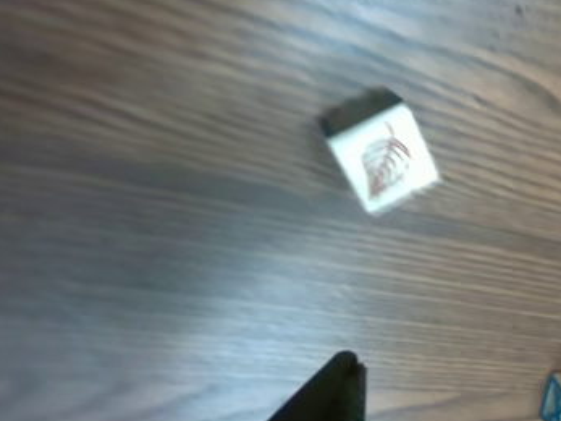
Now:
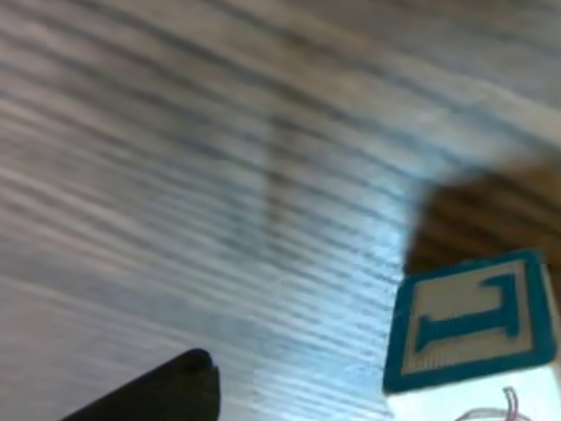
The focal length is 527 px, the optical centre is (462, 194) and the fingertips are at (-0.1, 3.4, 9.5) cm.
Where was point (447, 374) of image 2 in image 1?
[354, 118]
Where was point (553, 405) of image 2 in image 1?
[412, 130]
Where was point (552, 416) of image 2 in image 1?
[412, 138]
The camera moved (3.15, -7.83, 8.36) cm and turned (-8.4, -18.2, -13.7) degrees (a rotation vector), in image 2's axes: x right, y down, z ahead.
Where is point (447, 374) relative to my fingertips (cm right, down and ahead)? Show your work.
In image 1: (354, 118)
Lens distortion: small
Corrected for the turn = (354, 118) rotated by (8.4, 18.2, 13.7) degrees = (552, 34)
Parallax in y = 34 − 374 = -340 px
Pixels from centre = 34 − 194 = -160 px
Depth = (focal length × move down − pixels from centre × move ahead) / parallax = (527 × (-7.83) − (-160) × 8.36) / (-340) = (-4126.41 − (-1337.6)) / (-340) = -2788.81 / (-340) = 8.2 cm
Right of the camera = (x − centre x) × depth / focal length = (447 − 462) × 8.2 / 527 = -0.2 cm
Down from the camera = (y − centre y) × depth / focal length = (374 − 194) × 8.2 / 527 = 2.8 cm
Offset = (right, down, depth) − fingertips = (-0.2, 2.8, 8.2) − (-0.1, 3.4, 9.5) = (-0.1, -0.6, -1.3) cm
Would closing now pinch that exact spot? maybe
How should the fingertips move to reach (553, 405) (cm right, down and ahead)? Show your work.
In image 1: (412, 130)
Lens distortion: small
Corrected for the turn = (412, 130) rotated by (8.4, 18.2, 13.7) degrees = (609, 57)
Parallax in y = 57 − 405 = -348 px
Pixels from centre = 57 − 194 = -137 px
Depth = (focal length × move down − pixels from centre × move ahead) / parallax = (527 × (-7.83) − (-137) × 8.36) / (-348) = (-4126.41 − (-1145.32)) / (-348) = -2981.09 / (-348) = 8.6 cm
Right of the camera = (x − centre x) × depth / focal length = (553 − 462) × 8.6 / 527 = 1.5 cm
Down from the camera = (y − centre y) × depth / focal length = (405 − 194) × 8.6 / 527 = 3.4 cm
Offset = (right, down, depth) − fingertips = (1.5, 3.4, 8.6) − (-0.1, 3.4, 9.5) = (1.6, 0.0, -0.9) cm
Would closing now pinch that exact spot? yes
